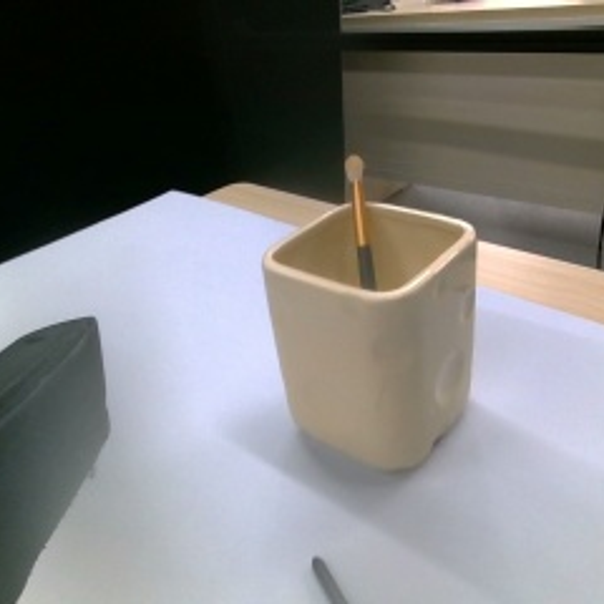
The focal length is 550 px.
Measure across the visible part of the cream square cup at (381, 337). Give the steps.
Real size ~ 9.5 cm
Edge pixels: (275, 337), (471, 337)
Apparent size = 471 - 275 = 196 px
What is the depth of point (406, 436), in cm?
25.6
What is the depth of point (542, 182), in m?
1.44
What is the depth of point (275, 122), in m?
1.32
